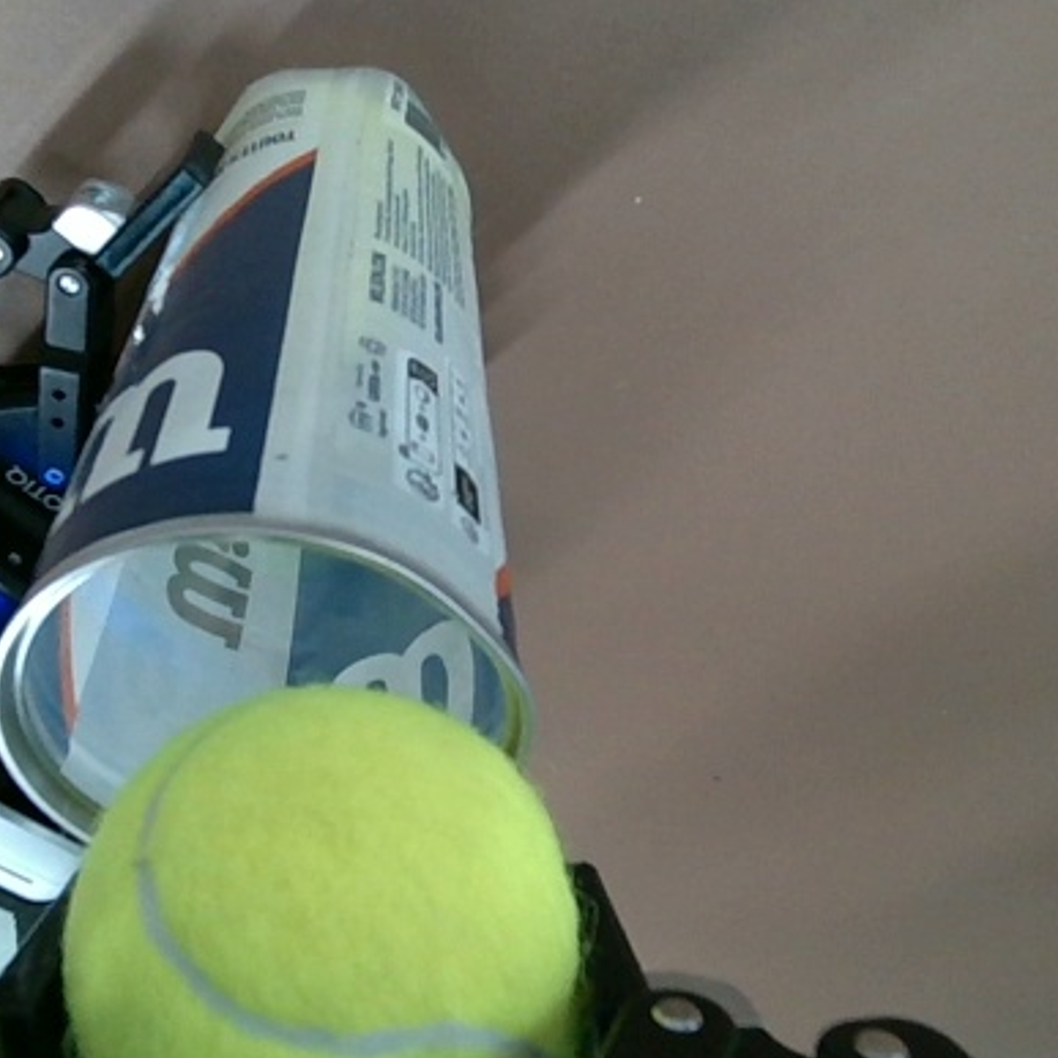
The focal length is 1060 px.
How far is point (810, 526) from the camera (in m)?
0.394
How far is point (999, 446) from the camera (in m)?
0.370
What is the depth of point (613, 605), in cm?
42.1
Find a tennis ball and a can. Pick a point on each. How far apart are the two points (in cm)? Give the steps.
Tennis ball: at (323, 933), depth ≈ 11.0 cm
Can: at (280, 515), depth ≈ 14.6 cm
Difference in the image plane ≈ 4.5 cm
Depth difference = 14.6 - 11.0 = 3.6 cm
Distance = √(difference in the image plane² + depth difference²) = √(4.5² + 3.6²) = 5.8 cm
